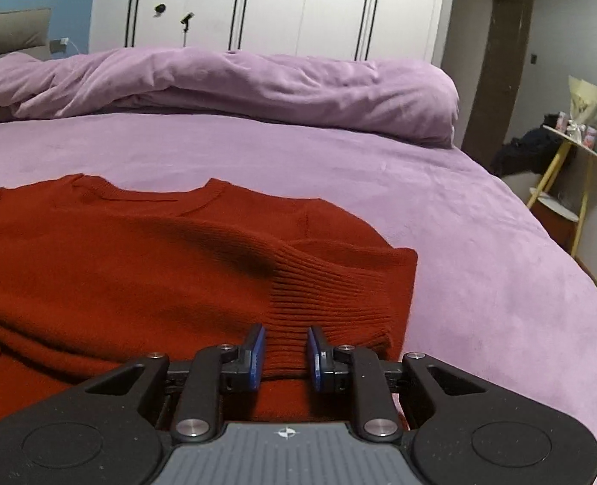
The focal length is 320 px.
**Question:** Please tell me the depth of point (422, 208) as seen from the camera.
**Answer:** 338 mm

**Question:** Please tell me the depth of point (109, 35) as seen from the camera.
**Answer:** 1663 mm

**Question:** Please tell me the depth of point (550, 142) as seen from the camera.
**Answer:** 1424 mm

